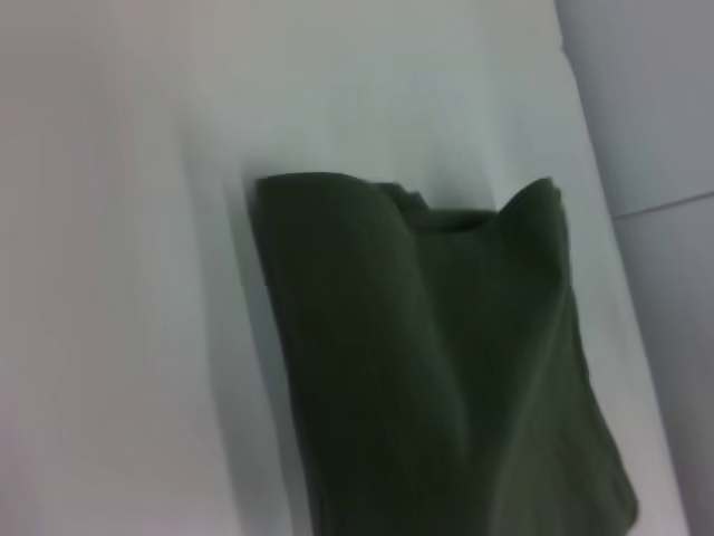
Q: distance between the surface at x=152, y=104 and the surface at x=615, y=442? They're about 468 millimetres apart.
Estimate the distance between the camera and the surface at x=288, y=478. Around 248 millimetres.
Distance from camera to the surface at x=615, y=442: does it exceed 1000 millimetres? No.
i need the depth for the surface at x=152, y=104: I'd estimate 239 millimetres.
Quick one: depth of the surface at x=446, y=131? Its depth is about 443 millimetres.
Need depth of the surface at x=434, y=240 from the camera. I'd say 386 millimetres.
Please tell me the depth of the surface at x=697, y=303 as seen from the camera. I'd estimate 740 millimetres.
